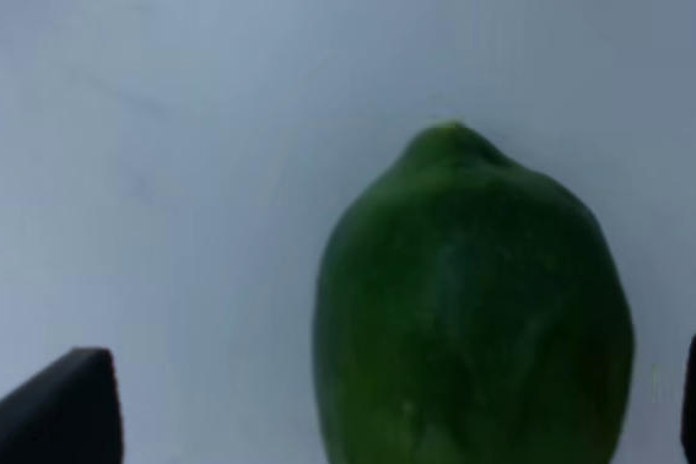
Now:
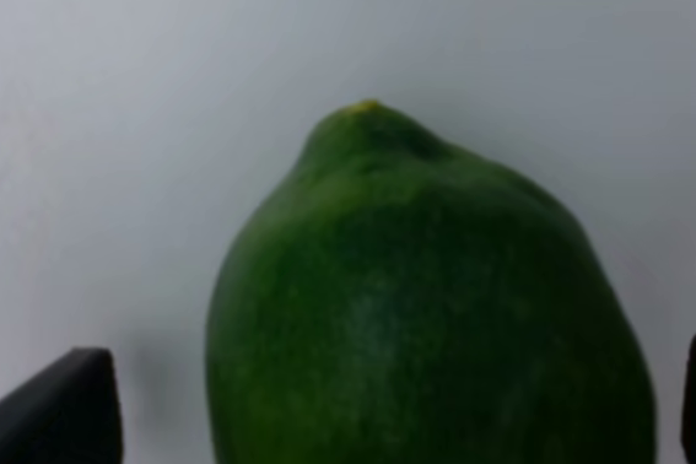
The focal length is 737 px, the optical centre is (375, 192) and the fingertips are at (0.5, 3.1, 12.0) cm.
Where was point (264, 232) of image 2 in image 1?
[378, 200]
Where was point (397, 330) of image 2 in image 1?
[466, 266]
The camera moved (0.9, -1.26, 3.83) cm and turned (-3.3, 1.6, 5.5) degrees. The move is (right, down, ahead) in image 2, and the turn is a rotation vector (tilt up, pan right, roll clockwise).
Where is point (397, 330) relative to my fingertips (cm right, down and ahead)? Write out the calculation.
Same point in image 1: (466, 266)
Lens distortion: small
Without the rotation = (466, 266) rotated by (3.3, -1.6, -5.5) degrees = (449, 215)
Parallax in y = 215 − 330 = -115 px
Pixels from centre = 215 − 192 = 23 px
Depth = (focal length × move down − pixels from centre × move ahead) / parallax = (737 × (-1.26) − 23 × 3.83) / (-115) = (-928.62 − 88.09) / (-115) = -1016.71 / (-115) = 8.8 cm
Right of the camera = (x − centre x) × depth / focal length = (397 − 375) × 8.8 / 737 = 0.3 cm
Down from the camera = (y − centre y) × depth / focal length = (330 − 192) × 8.8 / 737 = 1.6 cm
Offset = (right, down, depth) − fingertips = (0.3, 1.6, 8.8) − (0.5, 3.1, 12.0) = (-0.2, -1.5, -3.2) cm
Would the fingertips close on that exact spot? no
